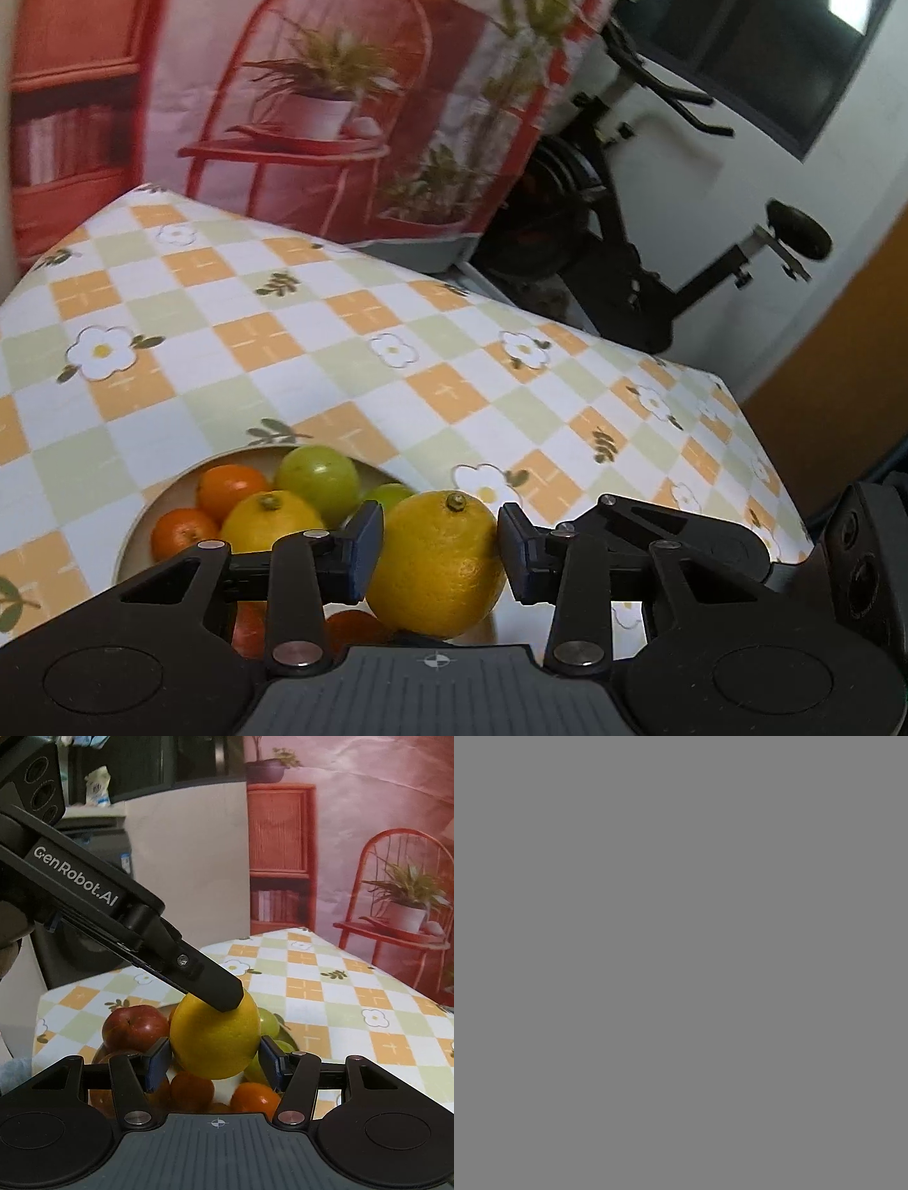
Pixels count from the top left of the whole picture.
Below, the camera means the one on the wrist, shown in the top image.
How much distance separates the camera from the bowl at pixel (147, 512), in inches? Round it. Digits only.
8
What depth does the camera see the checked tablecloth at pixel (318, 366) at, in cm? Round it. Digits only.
36
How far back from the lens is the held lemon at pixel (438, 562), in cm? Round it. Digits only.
14
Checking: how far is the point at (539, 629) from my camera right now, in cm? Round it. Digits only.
27
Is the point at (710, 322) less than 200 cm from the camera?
Yes.
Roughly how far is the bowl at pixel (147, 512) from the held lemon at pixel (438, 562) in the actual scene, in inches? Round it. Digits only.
6
